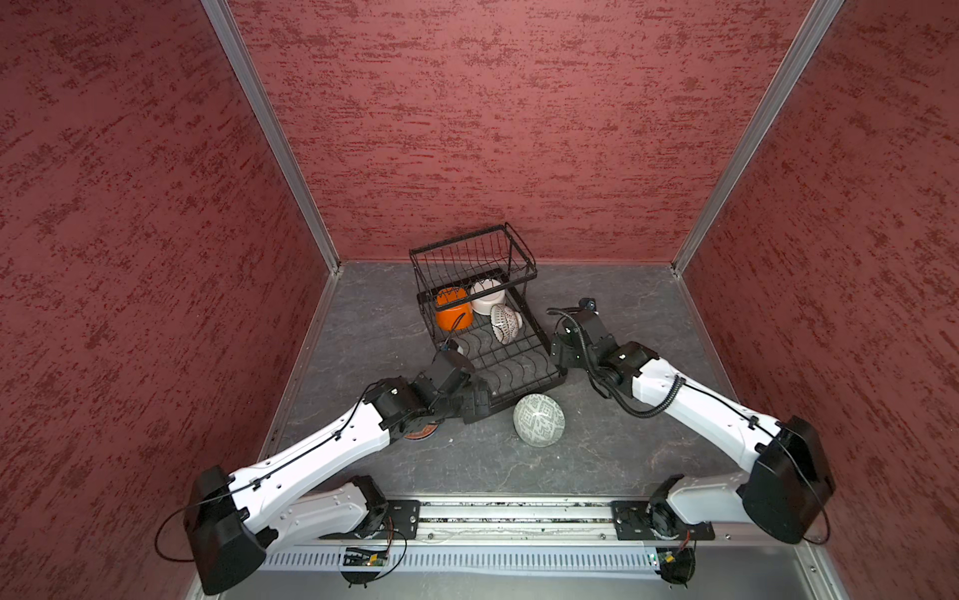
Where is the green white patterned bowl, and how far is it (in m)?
(540, 421), 0.864 m
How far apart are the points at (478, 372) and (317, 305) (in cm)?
60.2
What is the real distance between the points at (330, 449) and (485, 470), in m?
0.449
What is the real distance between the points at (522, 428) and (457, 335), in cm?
31.7
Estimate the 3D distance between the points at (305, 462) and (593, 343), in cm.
46.3
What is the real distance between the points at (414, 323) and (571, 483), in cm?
59.4
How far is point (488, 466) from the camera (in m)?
0.827
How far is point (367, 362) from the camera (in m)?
0.995
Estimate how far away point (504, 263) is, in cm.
97.2
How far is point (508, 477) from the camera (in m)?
0.810
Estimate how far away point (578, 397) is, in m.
0.940
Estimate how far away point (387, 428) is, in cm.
49.7
